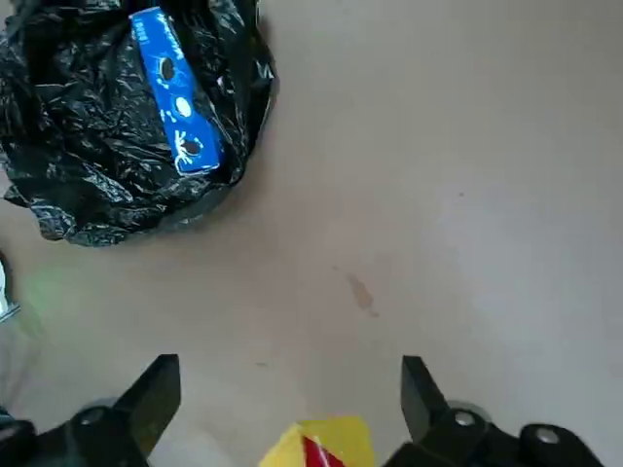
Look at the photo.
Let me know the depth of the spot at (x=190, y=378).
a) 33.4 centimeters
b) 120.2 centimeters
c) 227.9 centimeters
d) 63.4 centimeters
d) 63.4 centimeters
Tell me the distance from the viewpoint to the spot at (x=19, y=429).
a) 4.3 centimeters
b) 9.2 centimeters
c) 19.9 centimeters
b) 9.2 centimeters
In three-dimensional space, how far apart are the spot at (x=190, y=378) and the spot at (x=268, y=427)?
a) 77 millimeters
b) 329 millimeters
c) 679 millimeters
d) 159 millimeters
d) 159 millimeters
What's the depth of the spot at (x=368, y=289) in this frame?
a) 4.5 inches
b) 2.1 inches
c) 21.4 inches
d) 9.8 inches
c) 21.4 inches
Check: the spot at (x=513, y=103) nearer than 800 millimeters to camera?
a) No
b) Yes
b) Yes
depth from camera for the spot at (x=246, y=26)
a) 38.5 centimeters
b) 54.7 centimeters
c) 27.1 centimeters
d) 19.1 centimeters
a) 38.5 centimeters
